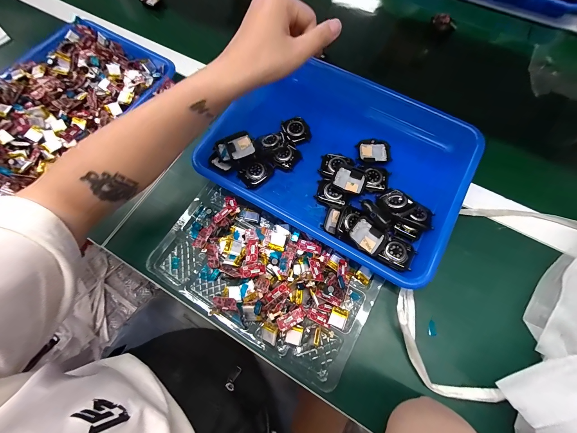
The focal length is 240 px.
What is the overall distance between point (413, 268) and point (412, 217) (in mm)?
60

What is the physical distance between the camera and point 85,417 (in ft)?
0.542

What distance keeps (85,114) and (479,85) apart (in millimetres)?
1147

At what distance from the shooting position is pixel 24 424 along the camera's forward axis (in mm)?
141

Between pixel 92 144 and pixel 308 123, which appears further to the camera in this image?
pixel 308 123

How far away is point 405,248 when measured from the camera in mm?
284

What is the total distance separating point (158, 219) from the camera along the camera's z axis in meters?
0.372

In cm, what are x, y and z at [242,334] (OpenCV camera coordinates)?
(-5.2, 13.4, 27.6)

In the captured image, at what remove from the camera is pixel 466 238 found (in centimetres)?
31.9

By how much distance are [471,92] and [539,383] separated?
39.51 inches

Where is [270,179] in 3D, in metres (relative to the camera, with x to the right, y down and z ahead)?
(-0.024, -0.050, 0.327)

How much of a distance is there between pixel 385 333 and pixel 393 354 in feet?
0.070

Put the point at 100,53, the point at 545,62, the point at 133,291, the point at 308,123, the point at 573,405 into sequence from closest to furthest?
the point at 573,405
the point at 308,123
the point at 100,53
the point at 545,62
the point at 133,291

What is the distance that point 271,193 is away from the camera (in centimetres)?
32.3

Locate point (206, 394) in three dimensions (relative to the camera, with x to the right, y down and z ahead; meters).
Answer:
(-0.107, 0.231, 0.317)

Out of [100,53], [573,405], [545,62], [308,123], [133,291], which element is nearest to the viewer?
[573,405]

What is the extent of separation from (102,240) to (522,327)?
20.59 inches

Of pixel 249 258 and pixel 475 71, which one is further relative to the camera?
pixel 475 71

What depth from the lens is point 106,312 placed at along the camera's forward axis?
786mm

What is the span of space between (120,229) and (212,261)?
15.0 cm

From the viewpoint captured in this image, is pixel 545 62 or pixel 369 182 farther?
pixel 545 62

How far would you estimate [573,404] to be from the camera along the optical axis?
0.199 meters

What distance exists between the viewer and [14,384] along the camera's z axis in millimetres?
160
